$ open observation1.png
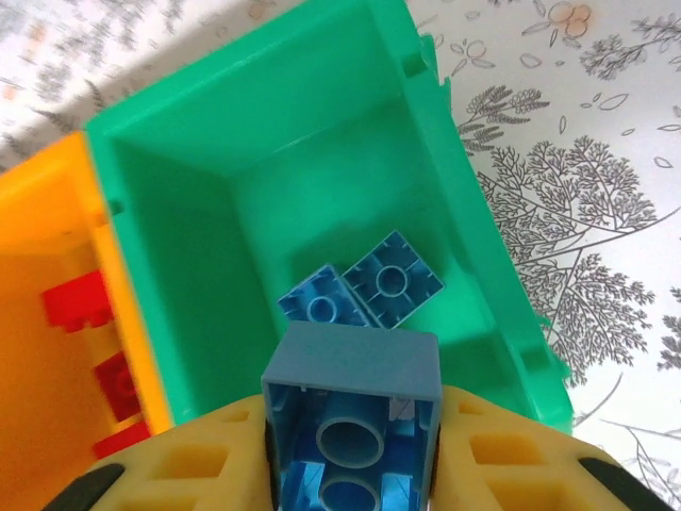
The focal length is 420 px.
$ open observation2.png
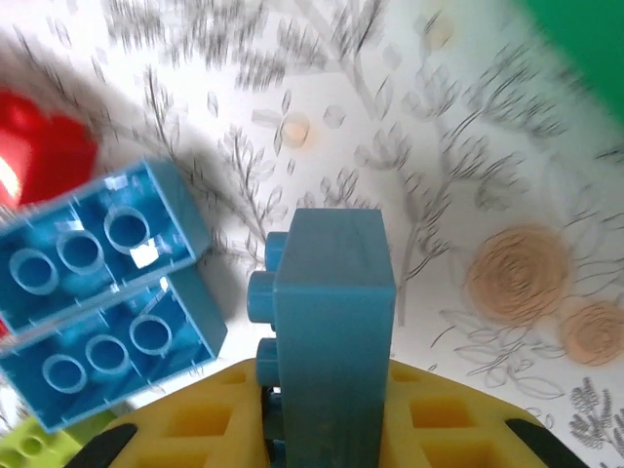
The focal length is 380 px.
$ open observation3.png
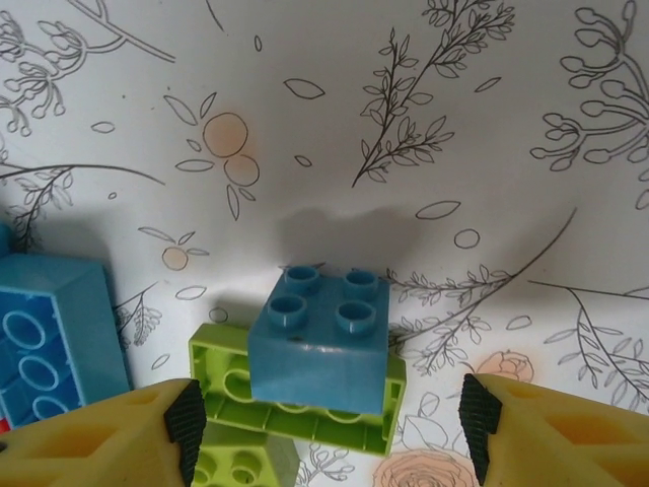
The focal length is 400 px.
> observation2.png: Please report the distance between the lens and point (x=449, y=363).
14.7 centimetres
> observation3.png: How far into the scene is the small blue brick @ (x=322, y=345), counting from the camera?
8.7 centimetres
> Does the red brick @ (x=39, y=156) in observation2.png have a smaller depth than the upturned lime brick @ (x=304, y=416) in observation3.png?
Yes
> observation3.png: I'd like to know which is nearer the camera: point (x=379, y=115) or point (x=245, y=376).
Point (x=379, y=115)
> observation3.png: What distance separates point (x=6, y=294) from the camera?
11.7 centimetres
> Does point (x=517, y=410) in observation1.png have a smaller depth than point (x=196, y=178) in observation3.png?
No
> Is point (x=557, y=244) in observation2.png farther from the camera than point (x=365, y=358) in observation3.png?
Yes
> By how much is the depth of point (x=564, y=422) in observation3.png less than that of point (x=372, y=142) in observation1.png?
12.9 centimetres
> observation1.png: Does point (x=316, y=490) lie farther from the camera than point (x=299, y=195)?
No
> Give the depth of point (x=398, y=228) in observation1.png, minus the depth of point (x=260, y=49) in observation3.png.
10.2 centimetres
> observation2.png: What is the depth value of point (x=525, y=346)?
14.7 centimetres
